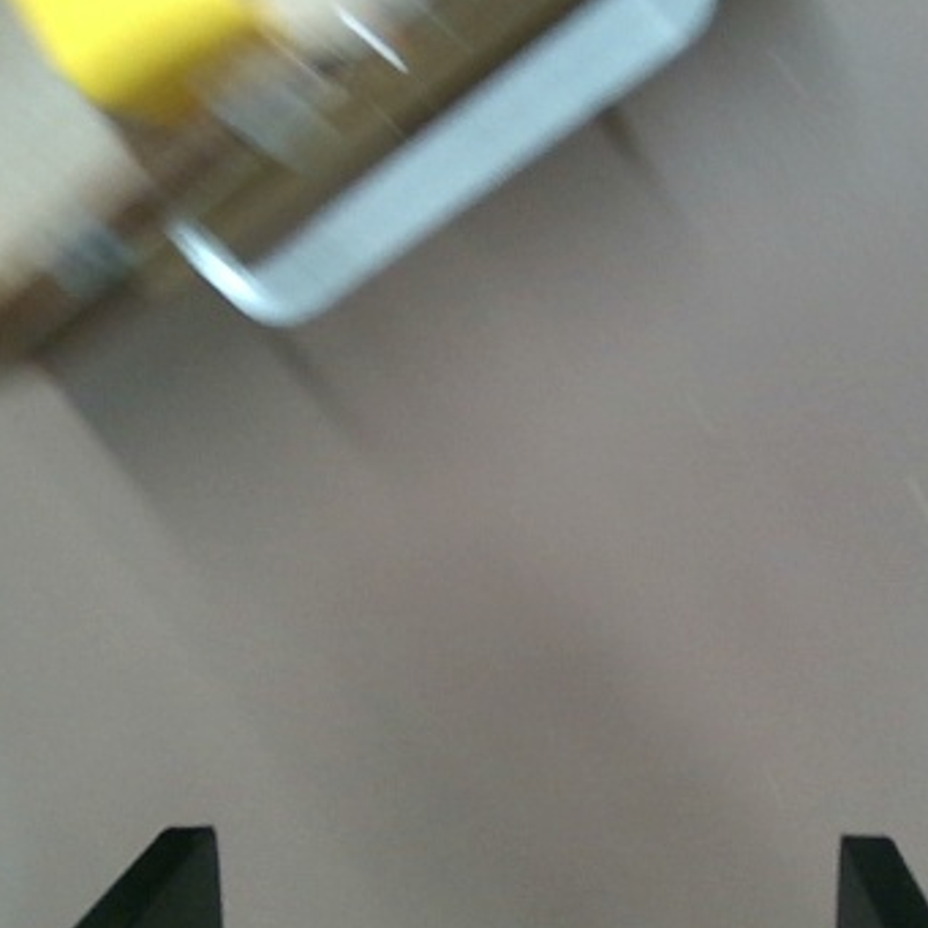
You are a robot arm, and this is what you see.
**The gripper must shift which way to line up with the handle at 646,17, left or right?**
right

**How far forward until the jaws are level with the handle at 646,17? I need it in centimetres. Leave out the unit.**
15.0

